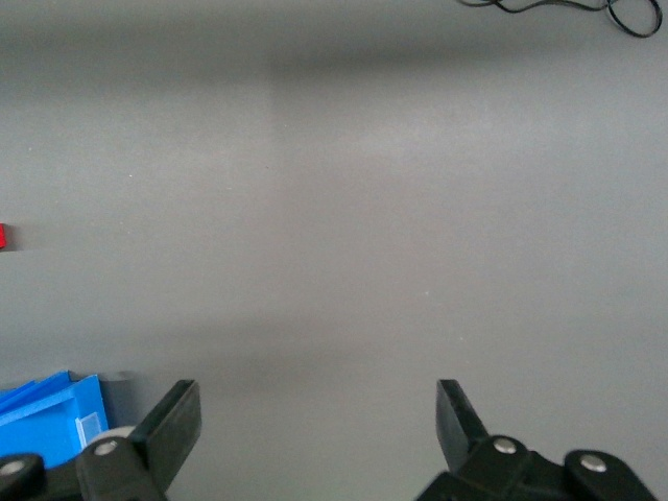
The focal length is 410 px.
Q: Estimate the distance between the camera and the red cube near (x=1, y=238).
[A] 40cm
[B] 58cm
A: [B] 58cm
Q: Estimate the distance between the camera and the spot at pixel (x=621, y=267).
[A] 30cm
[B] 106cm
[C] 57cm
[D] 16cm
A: [C] 57cm
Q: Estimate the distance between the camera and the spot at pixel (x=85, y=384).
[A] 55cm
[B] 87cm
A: [A] 55cm
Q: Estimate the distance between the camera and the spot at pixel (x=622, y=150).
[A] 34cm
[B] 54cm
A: [B] 54cm
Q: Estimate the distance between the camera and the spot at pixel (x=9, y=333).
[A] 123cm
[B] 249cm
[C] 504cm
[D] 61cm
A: [D] 61cm
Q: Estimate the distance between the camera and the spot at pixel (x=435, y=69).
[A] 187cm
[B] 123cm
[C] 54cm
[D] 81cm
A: [C] 54cm
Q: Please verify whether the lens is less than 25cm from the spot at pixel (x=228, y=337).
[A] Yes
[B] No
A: [B] No
